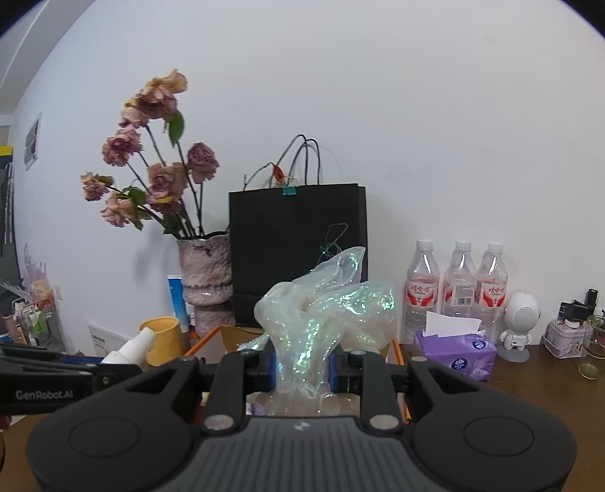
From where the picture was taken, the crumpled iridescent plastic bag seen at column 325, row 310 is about 13.5 cm away.
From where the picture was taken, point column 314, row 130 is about 54.4 cm away.
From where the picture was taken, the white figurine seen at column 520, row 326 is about 42.3 cm away.
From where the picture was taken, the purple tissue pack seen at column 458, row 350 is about 39.5 cm away.
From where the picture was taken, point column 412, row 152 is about 49.0 cm away.
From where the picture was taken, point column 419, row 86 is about 44.5 cm away.
